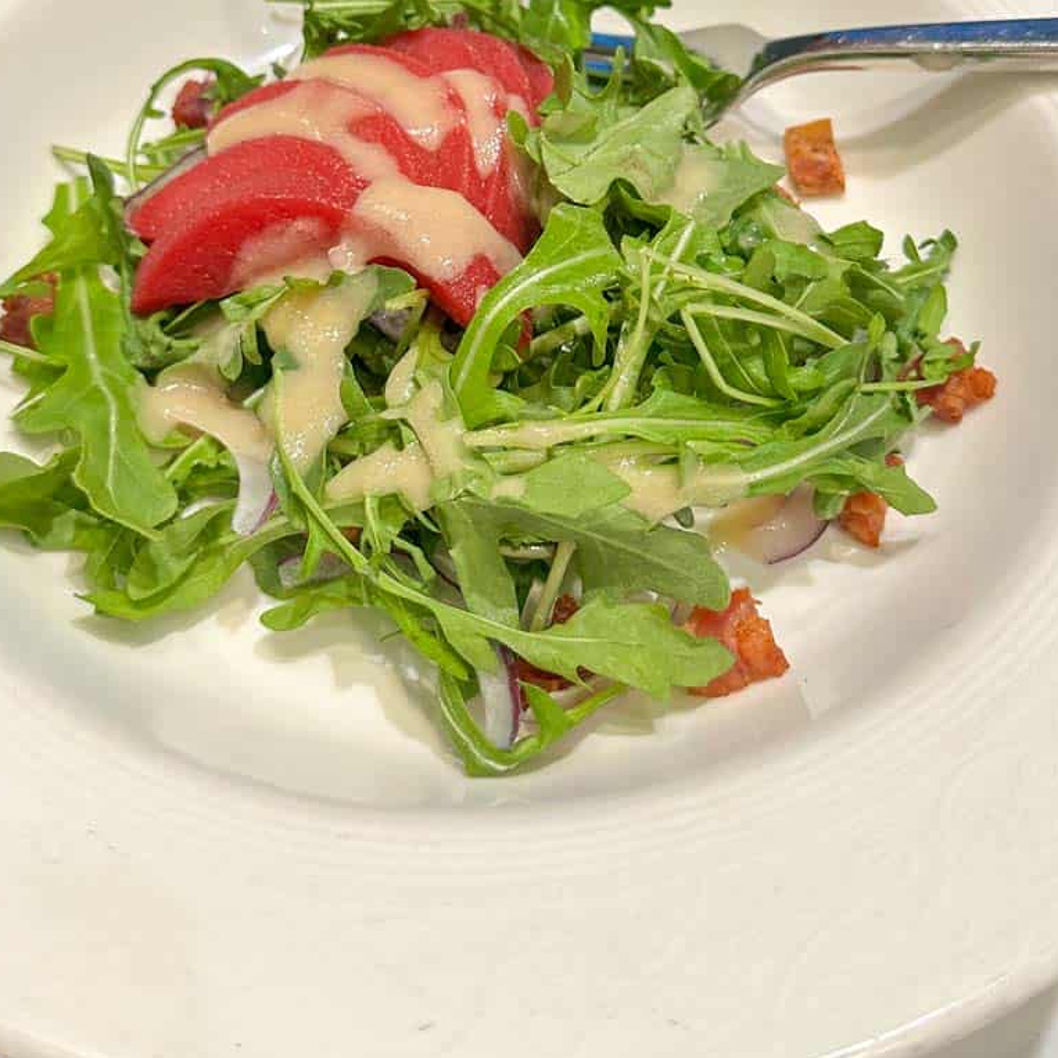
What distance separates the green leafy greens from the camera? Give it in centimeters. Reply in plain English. The depth is 30.3 cm.
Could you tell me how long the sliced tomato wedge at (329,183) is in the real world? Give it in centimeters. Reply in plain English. Around 7.5 cm, longest side.
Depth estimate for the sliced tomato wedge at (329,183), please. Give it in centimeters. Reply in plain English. About 31.9 cm from the camera.
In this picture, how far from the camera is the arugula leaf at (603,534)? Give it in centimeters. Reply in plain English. Roughly 28.9 cm from the viewpoint.
